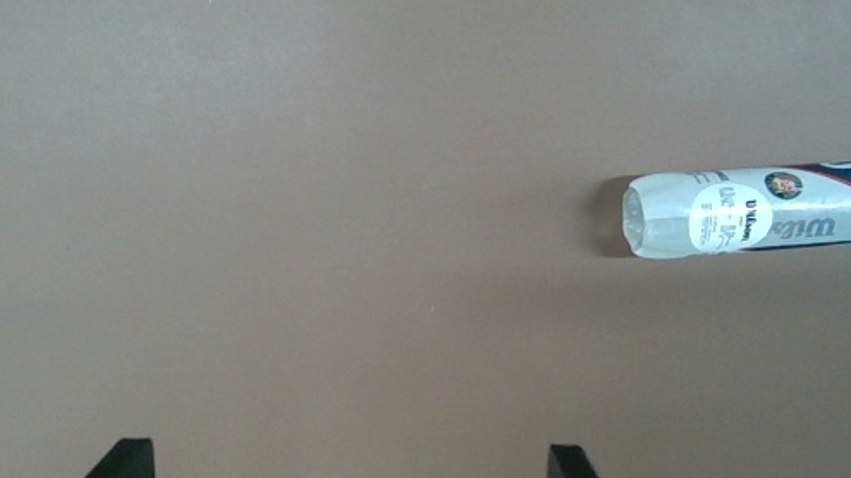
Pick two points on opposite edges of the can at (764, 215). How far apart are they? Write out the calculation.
Actual span ≈ 6.8 cm
Endpoints: (762, 168), (767, 249)
Apparent span = √((767 - 762)² + (249 - 168)²) = 81 px
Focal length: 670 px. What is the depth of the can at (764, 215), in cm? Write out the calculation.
Depth = focal length × actual span / apparent span = 670 × 6.8 / 81 = 56.2 cm
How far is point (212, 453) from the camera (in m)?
0.674
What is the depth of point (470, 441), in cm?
66.7
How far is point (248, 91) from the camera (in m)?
0.610
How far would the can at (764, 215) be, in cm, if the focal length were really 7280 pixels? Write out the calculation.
Depth = focal length × actual span / apparent span = 7280 × 6.8 / 81 = 611.2 cm
